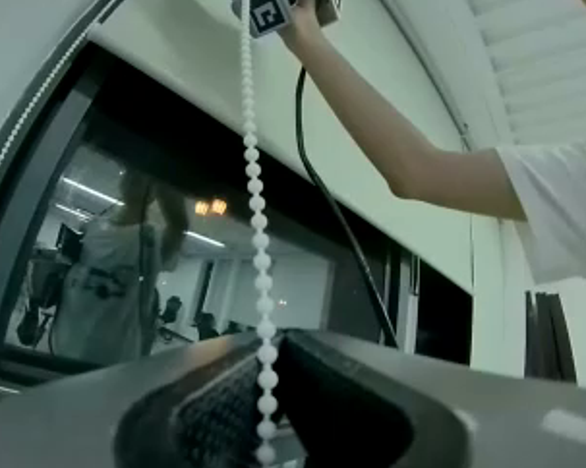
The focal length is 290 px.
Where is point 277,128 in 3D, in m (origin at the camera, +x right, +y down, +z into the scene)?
(-0.024, -0.163, 0.430)

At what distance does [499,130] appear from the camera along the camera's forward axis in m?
1.691

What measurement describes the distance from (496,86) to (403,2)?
38.85 inches

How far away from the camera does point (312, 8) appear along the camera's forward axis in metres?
0.311

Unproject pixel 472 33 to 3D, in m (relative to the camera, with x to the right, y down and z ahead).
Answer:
(0.931, -0.979, 1.132)

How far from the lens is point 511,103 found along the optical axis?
1.575 m

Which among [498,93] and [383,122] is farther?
[498,93]

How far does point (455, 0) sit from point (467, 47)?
239 millimetres

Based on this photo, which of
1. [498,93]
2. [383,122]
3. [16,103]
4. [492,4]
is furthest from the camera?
[498,93]

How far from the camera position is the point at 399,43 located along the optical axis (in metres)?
0.978

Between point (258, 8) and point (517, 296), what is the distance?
3008 mm

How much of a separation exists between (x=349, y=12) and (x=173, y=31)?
0.639 meters

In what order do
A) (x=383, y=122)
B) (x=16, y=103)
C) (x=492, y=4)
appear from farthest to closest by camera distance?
(x=492, y=4)
(x=383, y=122)
(x=16, y=103)

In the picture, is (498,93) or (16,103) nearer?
(16,103)

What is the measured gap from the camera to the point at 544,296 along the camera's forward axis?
225.2cm

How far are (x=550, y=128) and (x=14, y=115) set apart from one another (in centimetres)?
269.2

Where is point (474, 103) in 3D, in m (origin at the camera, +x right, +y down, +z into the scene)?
(1.044, -0.709, 1.399)

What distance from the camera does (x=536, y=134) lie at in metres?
1.766

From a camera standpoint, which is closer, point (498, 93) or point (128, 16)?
point (128, 16)

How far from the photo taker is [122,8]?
245mm

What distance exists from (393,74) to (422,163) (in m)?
0.707

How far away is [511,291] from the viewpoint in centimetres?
232.6

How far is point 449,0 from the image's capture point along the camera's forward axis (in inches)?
37.41
